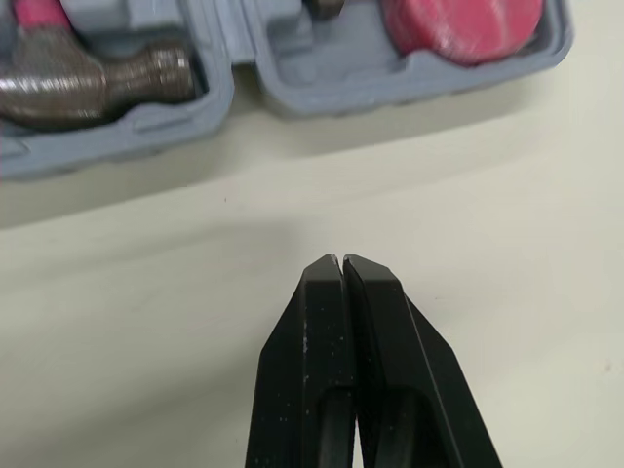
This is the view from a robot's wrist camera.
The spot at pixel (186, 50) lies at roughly 4.4 inches from the camera.
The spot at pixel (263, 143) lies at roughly 5.1 inches from the camera.
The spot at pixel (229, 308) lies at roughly 5.0 inches from the camera.
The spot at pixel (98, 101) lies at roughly 4.0 inches from the camera.
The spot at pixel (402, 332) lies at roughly 2.6 inches from the camera.
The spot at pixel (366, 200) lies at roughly 5.5 inches from the camera.
